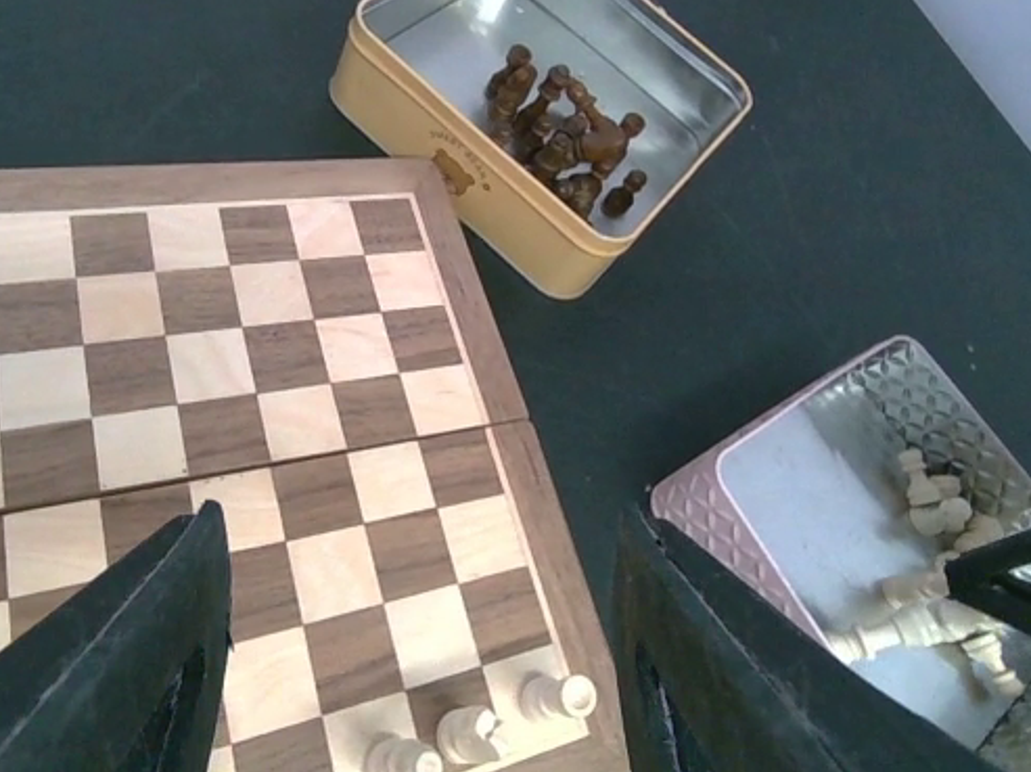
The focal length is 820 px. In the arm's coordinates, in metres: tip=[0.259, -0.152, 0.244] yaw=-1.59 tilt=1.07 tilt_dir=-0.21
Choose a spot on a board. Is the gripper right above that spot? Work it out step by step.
Board: pixel (24, 365)
Going straight down, the gripper lands at: (204, 733)
Gap right in the picture ≈ -0.086 m
Gap up in the picture ≈ 0.114 m
Picture right, in the arm's axes = (cos(yaw), sin(yaw)) = (cos(-1.59), sin(-1.59)) = (-0.019, -1.000)
Picture up, in the arm's axes = (-sin(yaw), cos(yaw)) = (1.000, -0.019)
Move = gap right · picture right + gap up · picture up = -0.086 · (-0.019, -1.000) + 0.114 · (1.000, -0.019) = (0.116, 0.084) m
Target = tip + move = (0.259, -0.152) + (0.116, 0.084) = (0.375, -0.068) m
Length of the move = √(0.116² + 0.084²) = 0.143 m
Lined up (within 0.02 m)? 0.143 ≥ 0.02, so no
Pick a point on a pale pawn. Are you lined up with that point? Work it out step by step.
Pale pawn: pixel (548, 699)
Going straight down, the gripper lands at: (204, 733)
Gap right in the picture ≈ 0.112 m
Gap up in the picture ≈ 0.012 m
Picture right, in the arm's axes = (cos(yaw), sin(yaw)) = (cos(-1.59), sin(-1.59)) = (-0.019, -1.000)
Picture up, in the arm's axes = (-sin(yaw), cos(yaw)) = (1.000, -0.019)
Move = gap right · picture right + gap up · picture up = 0.112 · (-0.019, -1.000) + 0.012 · (1.000, -0.019) = (0.010, -0.112) m
Target = tip + move = (0.259, -0.152) + (0.010, -0.112) = (0.269, -0.264) m
Length of the move = √(0.010² + (-0.112)²) = 0.112 m
Lined up (within 0.02 m)? 0.112 ≥ 0.02, so no
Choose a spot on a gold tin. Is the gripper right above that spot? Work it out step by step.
Gold tin: pixel (427, 36)
Going straight down, the gripper lands at: (204, 733)
Gap right in the picture ≈ 0.073 m
Gap up in the picture ≈ 0.372 m
Picture right, in the arm's axes = (cos(yaw), sin(yaw)) = (cos(-1.59), sin(-1.59)) = (-0.019, -1.000)
Picture up, in the arm's axes = (-sin(yaw), cos(yaw)) = (1.000, -0.019)
Move = gap right · picture right + gap up · picture up = 0.073 · (-0.019, -1.000) + 0.372 · (1.000, -0.019) = (0.371, -0.080) m
Target = tip + move = (0.259, -0.152) + (0.371, -0.080) = (0.630, -0.232) m
Length of the move = √(0.371² + (-0.080)²) = 0.380 m
Lined up (within 0.02 m)? 0.380 ≥ 0.02, so no
